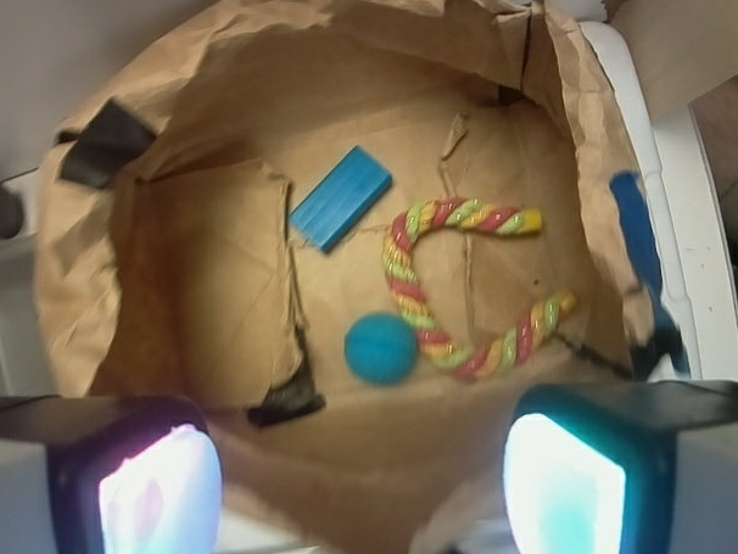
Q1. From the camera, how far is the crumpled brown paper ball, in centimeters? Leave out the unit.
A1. not visible

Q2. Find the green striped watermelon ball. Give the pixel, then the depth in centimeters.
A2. not found

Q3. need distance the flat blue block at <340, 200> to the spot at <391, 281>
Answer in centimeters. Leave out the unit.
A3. 5.7

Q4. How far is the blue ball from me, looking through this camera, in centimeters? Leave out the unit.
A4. 21.4

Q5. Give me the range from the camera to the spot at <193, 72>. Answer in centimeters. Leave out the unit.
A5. 16.3

